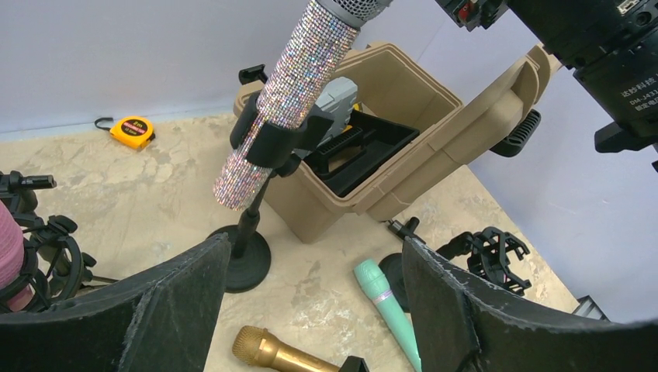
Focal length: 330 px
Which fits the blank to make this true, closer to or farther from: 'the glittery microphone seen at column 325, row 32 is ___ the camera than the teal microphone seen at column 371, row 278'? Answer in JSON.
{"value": "closer to"}
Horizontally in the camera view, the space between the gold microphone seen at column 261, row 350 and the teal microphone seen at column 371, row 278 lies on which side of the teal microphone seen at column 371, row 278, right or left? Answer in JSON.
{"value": "left"}
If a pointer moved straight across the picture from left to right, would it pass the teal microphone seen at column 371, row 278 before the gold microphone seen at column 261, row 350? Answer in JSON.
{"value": "no"}
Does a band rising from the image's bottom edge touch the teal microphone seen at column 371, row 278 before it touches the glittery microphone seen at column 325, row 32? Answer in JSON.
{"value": "yes"}
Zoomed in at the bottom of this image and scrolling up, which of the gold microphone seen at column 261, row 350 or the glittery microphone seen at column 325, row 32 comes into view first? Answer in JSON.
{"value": "the gold microphone"}
